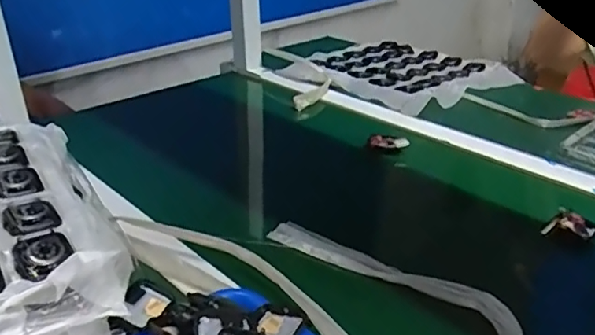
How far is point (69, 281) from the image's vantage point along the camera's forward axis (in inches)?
14.79

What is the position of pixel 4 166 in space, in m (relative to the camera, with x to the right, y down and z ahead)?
(-0.267, -0.001, 0.500)

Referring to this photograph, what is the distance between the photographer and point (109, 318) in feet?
1.299

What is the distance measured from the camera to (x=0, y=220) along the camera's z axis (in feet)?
1.396

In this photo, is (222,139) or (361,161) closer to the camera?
(222,139)

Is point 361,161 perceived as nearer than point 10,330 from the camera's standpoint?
No

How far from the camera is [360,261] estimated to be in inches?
20.14

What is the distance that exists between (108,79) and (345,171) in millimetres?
766

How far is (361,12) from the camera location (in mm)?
1983

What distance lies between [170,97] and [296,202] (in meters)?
0.368

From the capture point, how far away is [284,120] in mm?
1077

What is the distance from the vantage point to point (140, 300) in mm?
423

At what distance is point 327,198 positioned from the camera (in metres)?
1.263

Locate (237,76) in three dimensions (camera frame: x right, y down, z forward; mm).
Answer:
(-117, -177, 1067)

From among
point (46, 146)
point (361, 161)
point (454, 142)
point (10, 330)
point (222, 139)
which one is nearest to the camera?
point (10, 330)

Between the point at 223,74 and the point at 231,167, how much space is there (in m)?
0.199

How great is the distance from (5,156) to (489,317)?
457 mm

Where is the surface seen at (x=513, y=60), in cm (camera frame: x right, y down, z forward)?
(101.3, -50.0, 257.4)

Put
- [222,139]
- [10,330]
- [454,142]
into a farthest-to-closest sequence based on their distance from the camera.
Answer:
[222,139] → [454,142] → [10,330]

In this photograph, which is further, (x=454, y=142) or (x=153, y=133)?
(x=153, y=133)

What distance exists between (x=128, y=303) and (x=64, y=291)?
5.3 cm

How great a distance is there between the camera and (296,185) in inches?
47.13

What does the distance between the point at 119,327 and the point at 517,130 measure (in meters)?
0.640
